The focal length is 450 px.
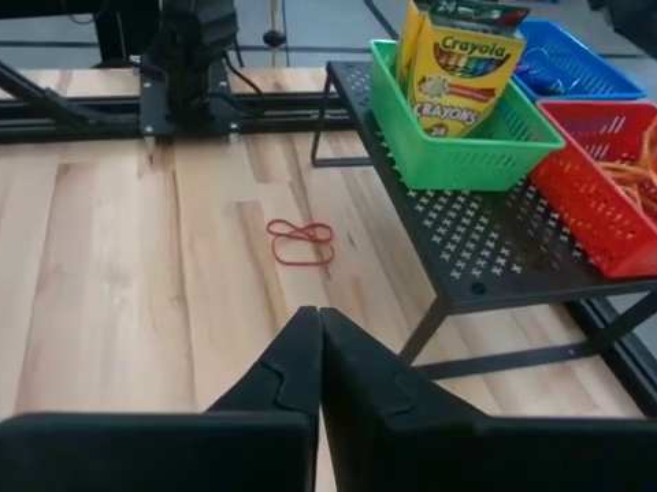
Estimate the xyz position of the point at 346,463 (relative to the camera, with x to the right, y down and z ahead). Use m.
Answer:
(0.003, 0.038, 0.078)

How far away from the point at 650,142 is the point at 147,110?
53.4cm

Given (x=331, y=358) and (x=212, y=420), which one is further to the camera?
(x=331, y=358)

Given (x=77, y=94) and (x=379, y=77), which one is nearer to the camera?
(x=379, y=77)

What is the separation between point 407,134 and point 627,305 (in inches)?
11.42

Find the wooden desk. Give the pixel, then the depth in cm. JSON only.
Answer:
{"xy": [55, 275], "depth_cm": 39.9}

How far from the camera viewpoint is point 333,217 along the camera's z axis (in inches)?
20.46

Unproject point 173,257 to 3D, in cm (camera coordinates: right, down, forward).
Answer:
(-15.9, 1.2, 43.9)

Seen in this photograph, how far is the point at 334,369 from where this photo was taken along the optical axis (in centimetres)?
8.2

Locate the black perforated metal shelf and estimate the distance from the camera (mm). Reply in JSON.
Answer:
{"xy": [492, 238], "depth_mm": 337}

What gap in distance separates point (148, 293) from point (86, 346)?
0.072 meters

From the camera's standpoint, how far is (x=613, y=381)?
44.1 centimetres

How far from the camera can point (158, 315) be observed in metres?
0.393

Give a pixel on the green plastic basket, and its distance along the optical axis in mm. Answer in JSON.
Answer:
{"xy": [468, 141], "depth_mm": 315}

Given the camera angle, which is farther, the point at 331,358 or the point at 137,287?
the point at 137,287

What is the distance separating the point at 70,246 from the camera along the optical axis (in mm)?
423

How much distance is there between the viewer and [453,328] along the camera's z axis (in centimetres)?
44.7

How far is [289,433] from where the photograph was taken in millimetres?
34

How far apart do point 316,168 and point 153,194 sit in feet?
0.675

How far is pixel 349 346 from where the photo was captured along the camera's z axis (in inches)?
3.23
